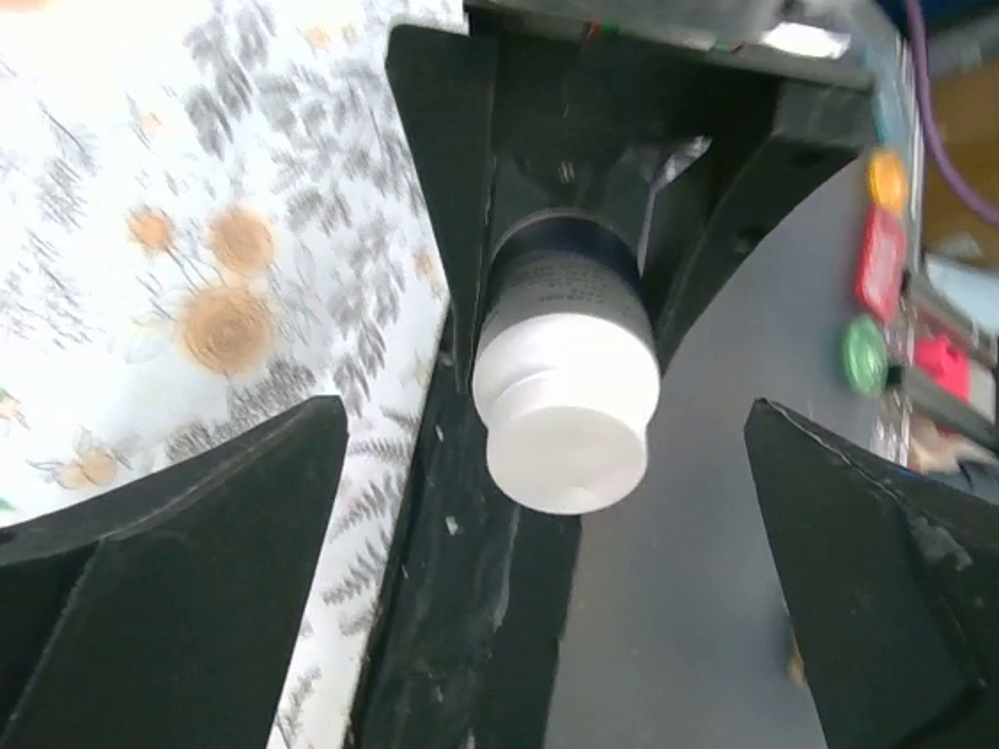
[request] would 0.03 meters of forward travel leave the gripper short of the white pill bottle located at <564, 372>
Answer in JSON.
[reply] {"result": false}
